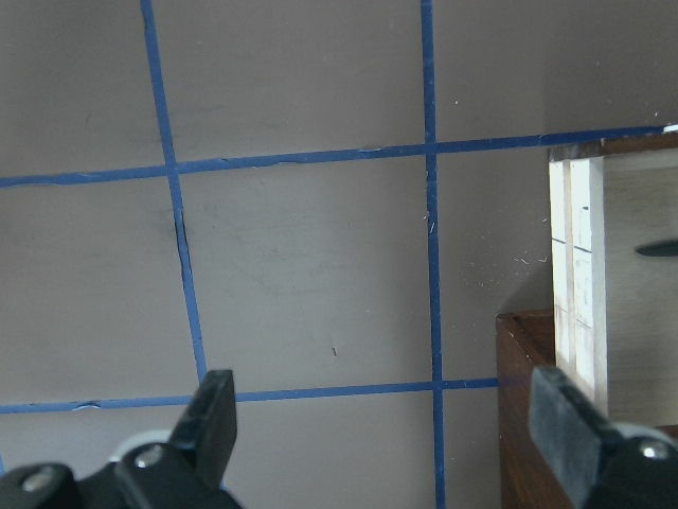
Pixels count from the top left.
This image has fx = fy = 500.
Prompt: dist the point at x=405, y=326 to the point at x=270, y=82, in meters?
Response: approx 0.260 m

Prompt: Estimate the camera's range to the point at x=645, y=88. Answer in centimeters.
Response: It's 43.3 cm away.

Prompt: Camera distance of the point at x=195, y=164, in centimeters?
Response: Around 45.4 cm.

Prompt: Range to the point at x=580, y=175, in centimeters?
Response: Around 30.1 cm.

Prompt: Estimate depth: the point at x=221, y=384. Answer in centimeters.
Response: I'd estimate 13.1 cm.

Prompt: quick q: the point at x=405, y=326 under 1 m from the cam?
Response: yes

